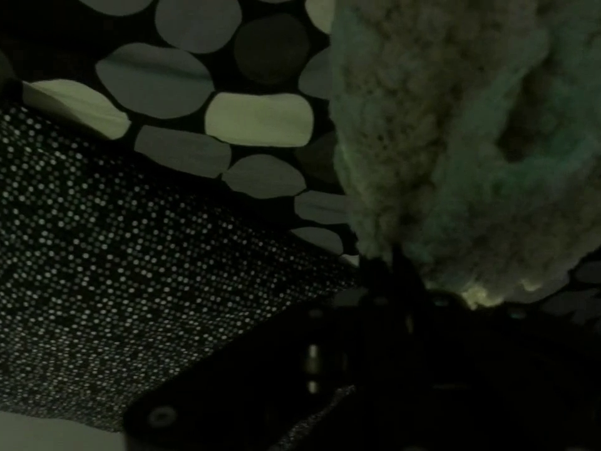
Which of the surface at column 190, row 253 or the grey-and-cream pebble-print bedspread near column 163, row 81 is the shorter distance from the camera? Going with the grey-and-cream pebble-print bedspread near column 163, row 81.
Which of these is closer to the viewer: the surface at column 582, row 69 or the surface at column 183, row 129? The surface at column 582, row 69 is closer to the camera.
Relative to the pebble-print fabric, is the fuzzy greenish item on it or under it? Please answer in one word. On
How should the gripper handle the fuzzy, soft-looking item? It should pinch a fold of the material gently and lift slowly to avoid snagging the pile.
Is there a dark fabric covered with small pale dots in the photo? Yes, there is.
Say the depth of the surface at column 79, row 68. About 334 mm from the camera.
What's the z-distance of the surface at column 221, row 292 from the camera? 460 mm.
